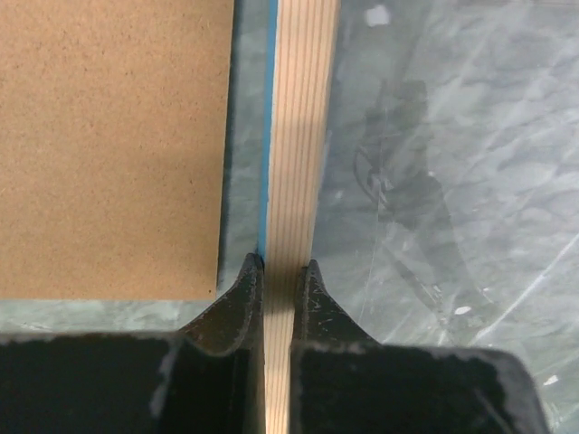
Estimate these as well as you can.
Give me the depth of the point at [70, 247]. Give it in inches.
Answer: 5.5
How far does the point at [247, 108] lie from the point of view of this shot, in inches?
Answer: 4.9
how much deeper in the frame is the point at [545, 271] than the point at [91, 302]
Give it in inches.
Answer: 1.2
How far back from the lens is the point at [473, 149], in inches?
Answer: 5.7
Is the point at [361, 203] nearer than 10 inches to the camera or not? Answer yes or no.
Answer: yes
i need the depth for the point at [551, 285]
Give it in inches.
Answer: 7.5
